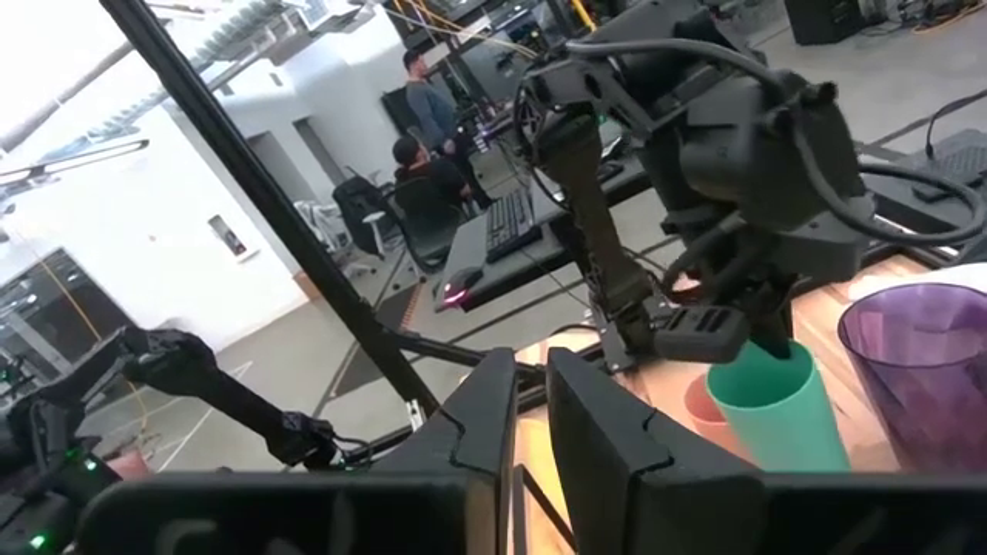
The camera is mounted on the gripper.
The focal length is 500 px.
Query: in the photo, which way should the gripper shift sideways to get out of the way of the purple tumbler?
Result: Left.
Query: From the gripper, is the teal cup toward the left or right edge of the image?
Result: Right.
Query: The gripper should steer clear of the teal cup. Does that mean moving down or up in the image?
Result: Up.
